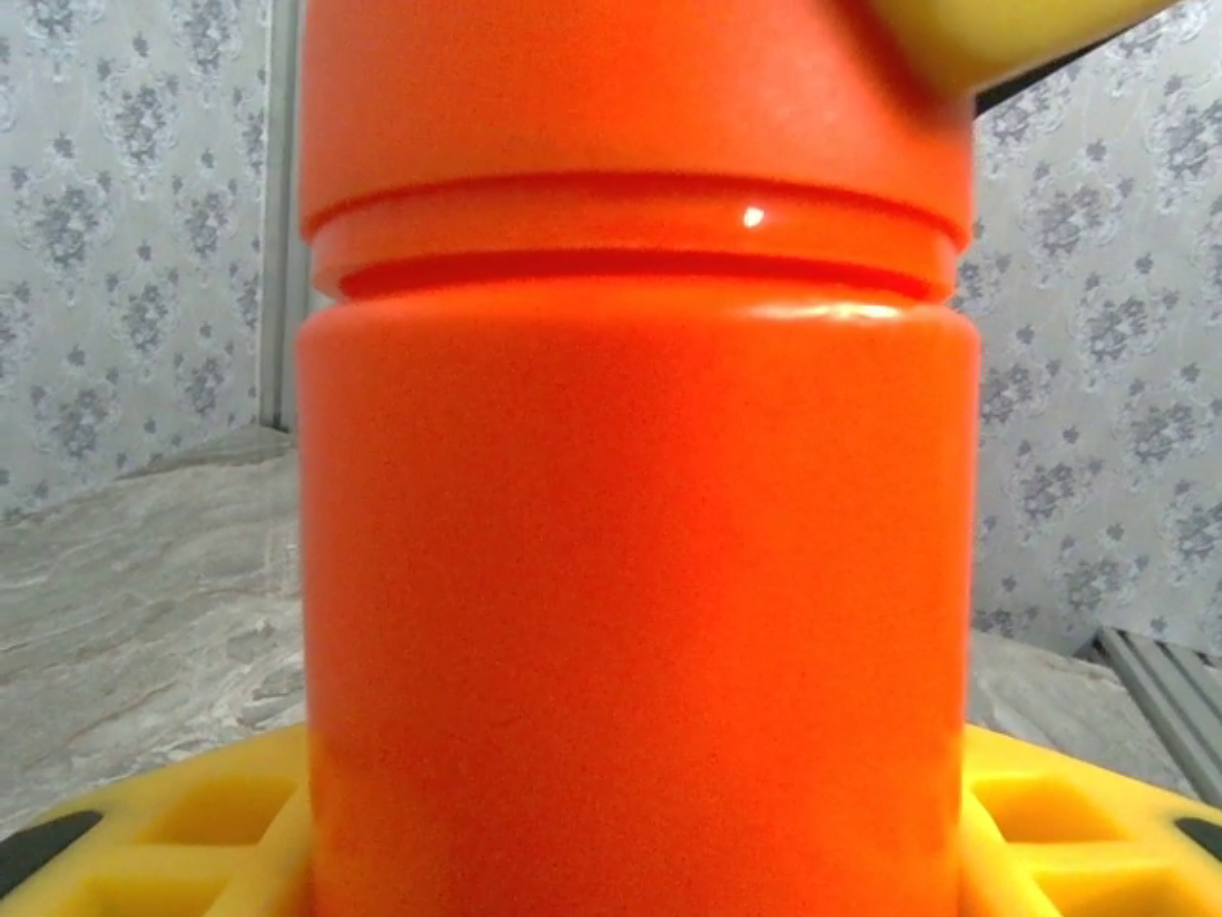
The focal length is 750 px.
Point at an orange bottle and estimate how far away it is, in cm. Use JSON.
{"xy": [638, 377], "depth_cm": 4.4}
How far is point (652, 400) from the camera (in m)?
0.045
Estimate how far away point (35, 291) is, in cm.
44.7
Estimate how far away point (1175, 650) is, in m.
0.584
